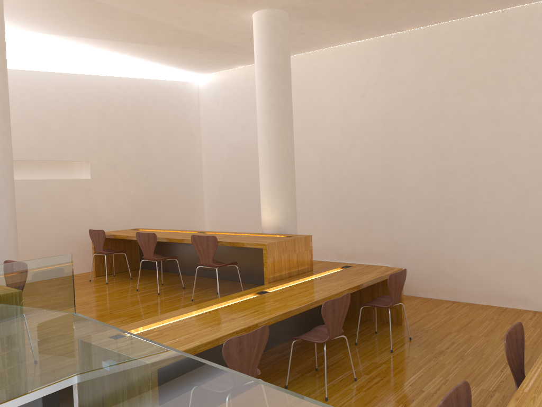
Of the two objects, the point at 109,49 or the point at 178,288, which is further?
the point at 109,49

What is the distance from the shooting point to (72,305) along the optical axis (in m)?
2.97

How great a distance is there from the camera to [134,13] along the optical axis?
5.47 metres

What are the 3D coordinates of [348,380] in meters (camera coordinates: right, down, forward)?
(0.59, 1.37, 3.63)

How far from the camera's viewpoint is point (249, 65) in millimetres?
7833

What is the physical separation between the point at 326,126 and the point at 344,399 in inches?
175

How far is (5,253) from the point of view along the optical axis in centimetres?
431

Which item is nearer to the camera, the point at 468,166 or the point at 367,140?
the point at 468,166

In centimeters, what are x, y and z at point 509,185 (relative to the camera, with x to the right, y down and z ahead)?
(274, -20, 540)

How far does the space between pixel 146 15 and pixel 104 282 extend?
11.0 feet

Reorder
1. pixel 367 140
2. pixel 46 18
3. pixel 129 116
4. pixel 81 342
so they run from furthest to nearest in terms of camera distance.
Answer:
pixel 129 116, pixel 367 140, pixel 46 18, pixel 81 342

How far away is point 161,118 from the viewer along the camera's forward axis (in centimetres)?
801

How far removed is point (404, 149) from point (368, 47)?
151cm

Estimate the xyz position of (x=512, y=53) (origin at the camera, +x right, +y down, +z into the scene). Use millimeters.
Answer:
(2733, -1691, 5310)

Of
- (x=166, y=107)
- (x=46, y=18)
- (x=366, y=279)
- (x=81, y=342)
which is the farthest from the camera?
(x=166, y=107)

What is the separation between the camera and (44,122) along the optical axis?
6.49 metres

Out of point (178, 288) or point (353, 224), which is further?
point (353, 224)

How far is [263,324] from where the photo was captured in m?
3.22

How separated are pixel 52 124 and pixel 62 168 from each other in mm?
673

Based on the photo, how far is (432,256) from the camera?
6023mm

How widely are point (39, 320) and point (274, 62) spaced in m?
3.73

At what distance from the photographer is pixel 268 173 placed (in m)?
5.43

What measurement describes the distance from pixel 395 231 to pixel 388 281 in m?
2.26
